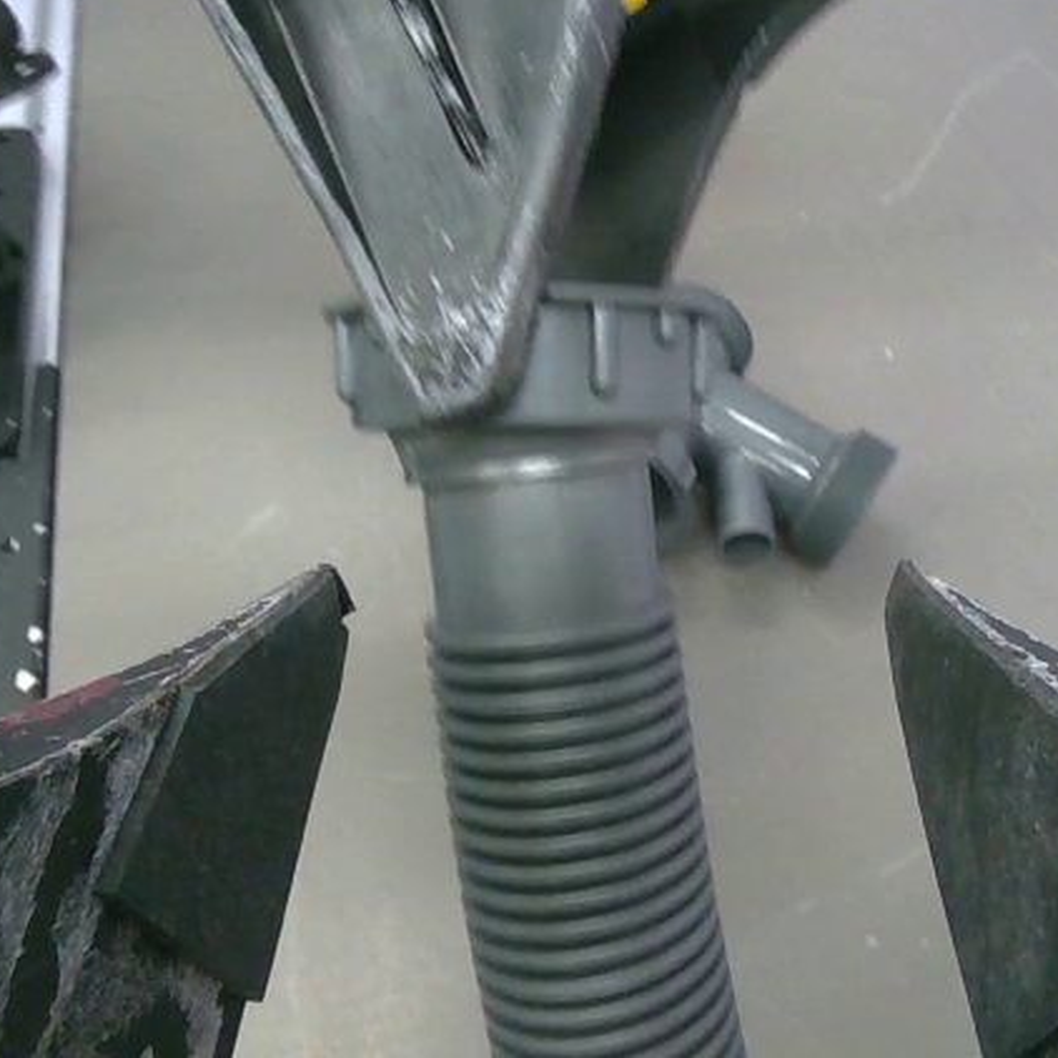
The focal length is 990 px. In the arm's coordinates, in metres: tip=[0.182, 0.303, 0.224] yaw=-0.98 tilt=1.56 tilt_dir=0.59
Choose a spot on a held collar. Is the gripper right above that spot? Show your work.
Held collar: pixel (570, 357)
Where the gripper would land: (618, 601)
Error right in the picture ≈ -0.012 m
Error up in the picture ≈ 0.025 m
Picture right, in the arm's axes = (cos(yaw), sin(yaw)) = (cos(-0.98), sin(-0.98)) = (0.557, -0.830)
Picture up, in the arm's axes = (-sin(yaw), cos(yaw)) = (0.830, 0.557)
Move = error right × picture right + error up × picture up = -0.012 × (0.557, -0.830) + 0.025 × (0.830, 0.557) = (0.014, 0.024) m
Goal = tip + move = (0.182, 0.303) + (0.014, 0.024) = (0.196, 0.327) m
Distance to move = √(0.014² + 0.024²) = 0.028 m
Lined up (within 0.02 m)? 0.028 ≥ 0.02, so no
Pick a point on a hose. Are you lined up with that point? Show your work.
Hose: pixel (582, 808)
Where the gripper would land: (618, 601)
Error right in the picture ≈ -0.002 m
Error up in the picture ≈ -0.025 m
Picture right, in the arm's axes = (cos(yaw), sin(yaw)) = (cos(-0.98), sin(-0.98)) = (0.557, -0.830)
Picture up, in the arm's axes = (-sin(yaw), cos(yaw)) = (0.830, 0.557)
Move = error right × picture right + error up × picture up = -0.002 × (0.557, -0.830) + (-0.025) × (0.830, 0.557) = (-0.022, -0.012) m
Goal = tip + move = (0.182, 0.303) + (-0.022, -0.012) = (0.160, 0.291) m
Distance to move = √((-0.022)² + (-0.012)²) = 0.025 m
Lined up (within 0.02 m)? 0.025 ≥ 0.02, so no
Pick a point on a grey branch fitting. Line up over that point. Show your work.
Grey branch fitting: pixel (783, 470)
Where the gripper would land: (618, 601)
Error right in the picture ≈ 0.089 m
Error up in the picture ≈ 0.164 m
Picture right, in the arm's axes = (cos(yaw), sin(yaw)) = (cos(-0.98), sin(-0.98)) = (0.557, -0.830)
Picture up, in the arm's axes = (-sin(yaw), cos(yaw)) = (0.830, 0.557)
Move = error right × picture right + error up × picture up = 0.089 × (0.557, -0.830) + 0.164 × (0.830, 0.557) = (0.186, 0.017) m
Goal = tip + move = (0.182, 0.303) + (0.186, 0.017) = (0.368, 0.320) m
Distance to move = √(0.186² + 0.017²) = 0.187 m
Lined up before moving (within 0.02 m)? 0.187 ≥ 0.02, so no
